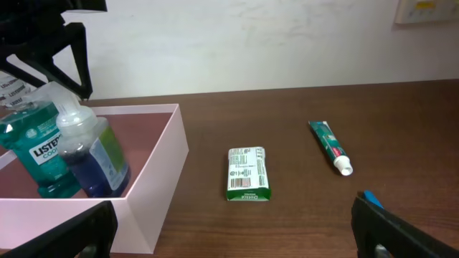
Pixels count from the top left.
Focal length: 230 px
(1) In a horizontally flipped print of this photo, which half, left or right, should you tell a friend to check for the bottle located at column 90, row 150?
Solution: right
(2) Seen from the camera, is the motion left or right when the hand shifts sideways from where the green soap packet located at column 247, row 188 is to where the bottle located at column 90, row 150 is?
Solution: left
(3) Sweeping your gaze from the left side of the picture, which of the teal toothpaste tube or the green soap packet located at column 247, row 188 would you notice earlier?
Solution: the green soap packet
(4) In a per-half count of items, which half's total, right or left, does the teal toothpaste tube add to?
Solution: right
